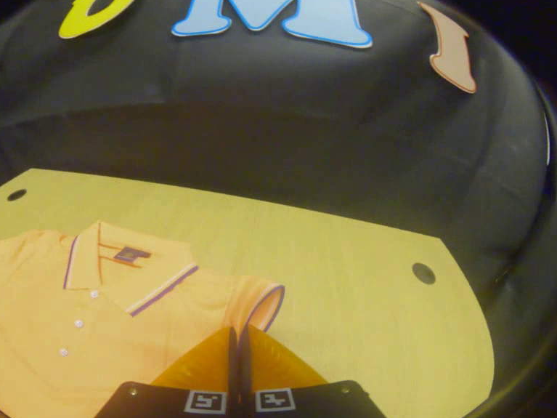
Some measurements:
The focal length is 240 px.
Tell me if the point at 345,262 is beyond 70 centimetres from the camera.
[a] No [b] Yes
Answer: [a] No
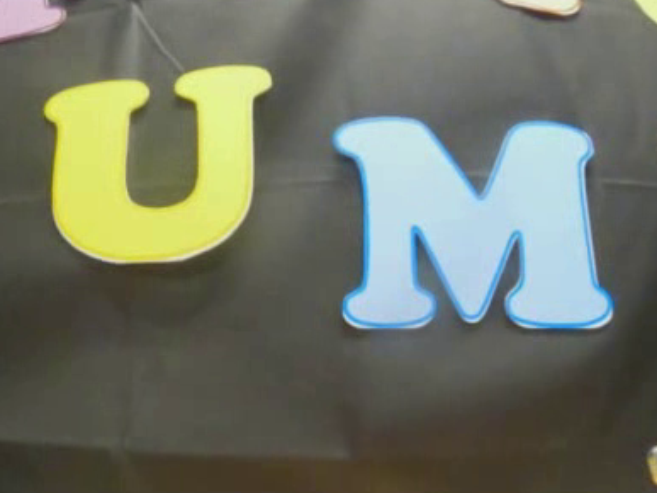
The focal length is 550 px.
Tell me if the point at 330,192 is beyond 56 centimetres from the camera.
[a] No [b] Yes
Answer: [b] Yes
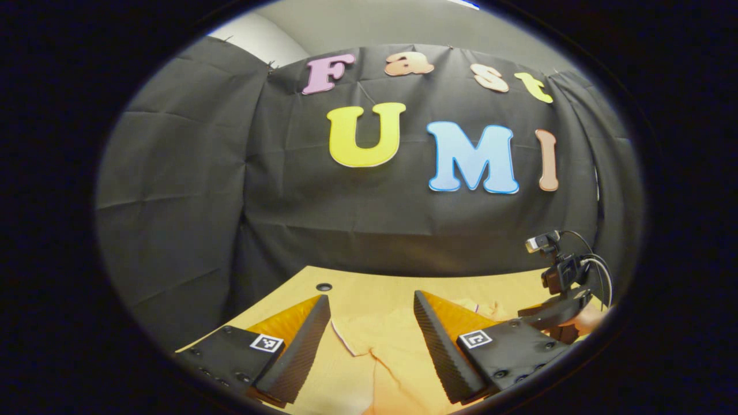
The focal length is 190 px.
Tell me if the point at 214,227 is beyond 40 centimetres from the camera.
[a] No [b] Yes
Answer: [b] Yes
